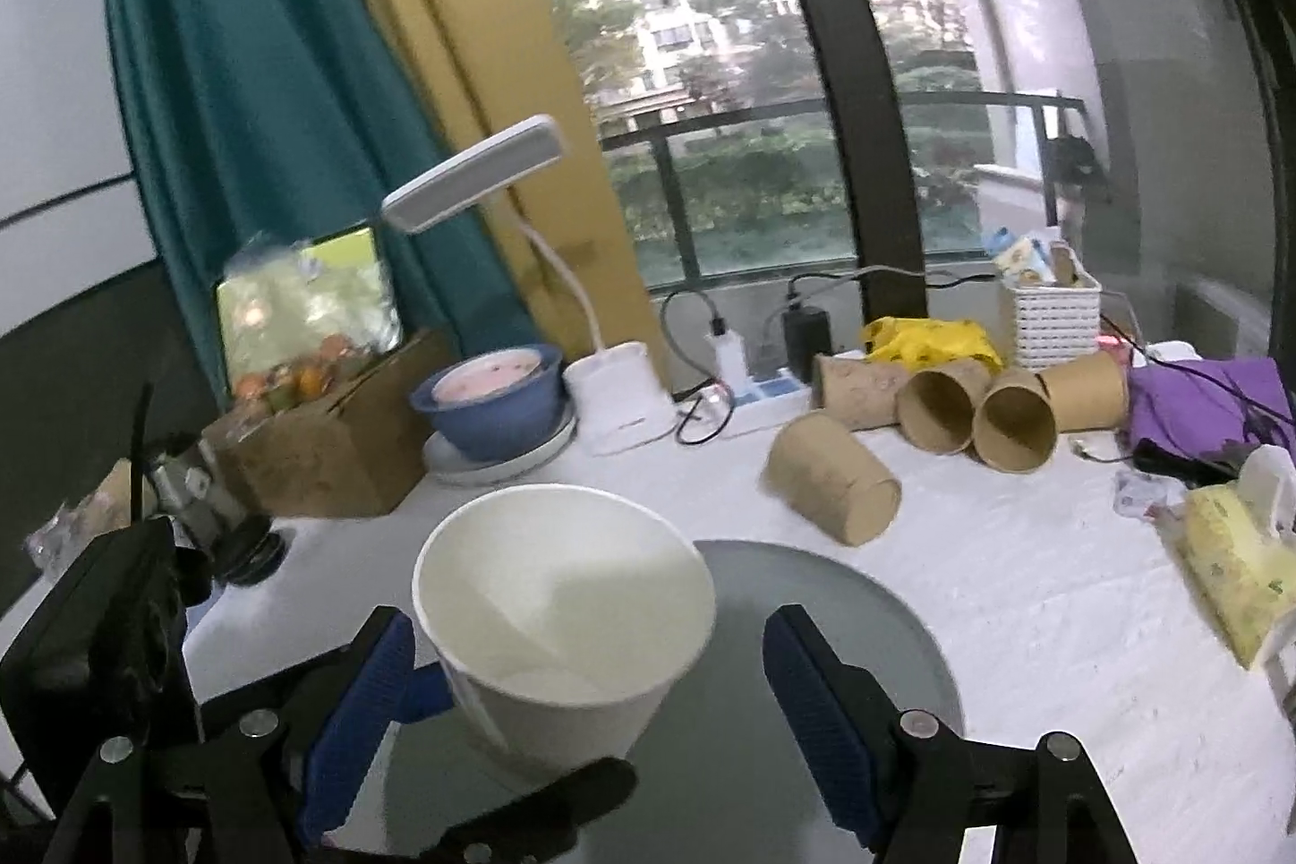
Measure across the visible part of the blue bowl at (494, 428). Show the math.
Physical size ≈ 13.7 cm
Edge pixels: (432, 425), (561, 393)
Size in the image = √((561 - 432)² + (425 - 393)²) = 133 px
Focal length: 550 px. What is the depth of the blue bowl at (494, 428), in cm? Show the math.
Depth = focal length · physical size / size in the image = 550 · 13.7 / 133 = 56.7 cm
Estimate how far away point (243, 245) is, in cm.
61.2
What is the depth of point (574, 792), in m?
0.12
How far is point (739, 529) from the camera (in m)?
0.40
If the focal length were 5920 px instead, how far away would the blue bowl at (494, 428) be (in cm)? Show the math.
Depth = focal length · physical size / size in the image = 5920 · 13.7 / 133 = 609.8 cm
